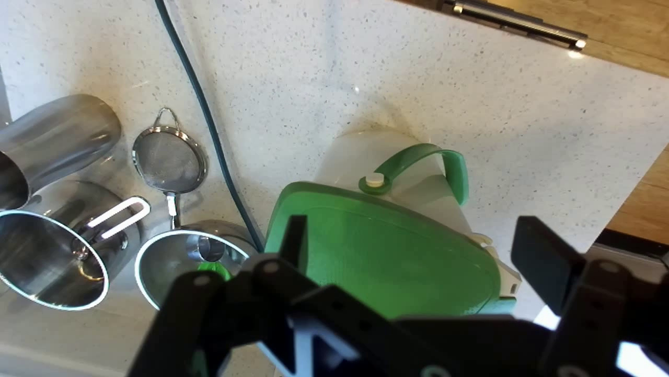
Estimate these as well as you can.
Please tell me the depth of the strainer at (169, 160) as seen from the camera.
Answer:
Around 0.523 m.
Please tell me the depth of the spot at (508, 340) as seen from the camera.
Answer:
Around 0.089 m.
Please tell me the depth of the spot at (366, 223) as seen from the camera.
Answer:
Around 0.264 m.
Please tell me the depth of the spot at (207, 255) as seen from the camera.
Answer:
Around 0.575 m.
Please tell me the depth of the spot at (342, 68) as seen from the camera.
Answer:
Around 0.454 m.
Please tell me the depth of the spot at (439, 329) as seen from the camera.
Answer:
Around 0.092 m.
